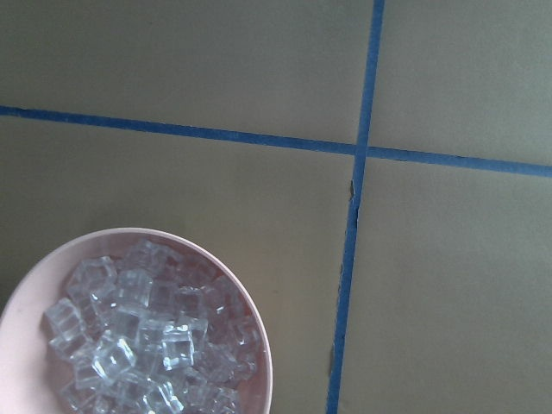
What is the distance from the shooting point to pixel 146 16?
0.40 m

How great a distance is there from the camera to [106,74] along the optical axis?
39.8cm

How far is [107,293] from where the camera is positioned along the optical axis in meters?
0.32

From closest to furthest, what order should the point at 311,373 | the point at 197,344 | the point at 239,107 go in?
the point at 197,344
the point at 311,373
the point at 239,107

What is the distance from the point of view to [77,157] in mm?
393

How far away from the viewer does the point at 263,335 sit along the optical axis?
0.27 meters

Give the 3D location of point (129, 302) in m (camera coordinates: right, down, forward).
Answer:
(-0.115, 0.075, 0.311)

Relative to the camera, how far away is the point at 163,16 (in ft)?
1.31

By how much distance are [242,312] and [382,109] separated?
0.22 metres

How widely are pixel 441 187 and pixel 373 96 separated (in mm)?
106

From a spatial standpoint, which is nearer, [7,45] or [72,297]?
[72,297]

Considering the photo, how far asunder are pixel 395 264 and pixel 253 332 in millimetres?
143

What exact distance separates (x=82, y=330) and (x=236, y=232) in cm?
15.2

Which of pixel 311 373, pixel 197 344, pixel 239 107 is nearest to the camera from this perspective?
pixel 197 344

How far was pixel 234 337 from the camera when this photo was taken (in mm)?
319

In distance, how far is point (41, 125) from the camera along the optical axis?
0.40m

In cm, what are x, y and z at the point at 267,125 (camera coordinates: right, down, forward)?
(-0.9, -7.7, 38.1)

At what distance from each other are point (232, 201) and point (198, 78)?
0.12m

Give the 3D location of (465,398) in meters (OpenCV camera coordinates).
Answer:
(0.166, 0.170, 0.350)

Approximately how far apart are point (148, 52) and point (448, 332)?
389 mm

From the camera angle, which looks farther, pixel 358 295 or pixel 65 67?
pixel 65 67

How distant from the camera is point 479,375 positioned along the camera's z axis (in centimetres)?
35.1
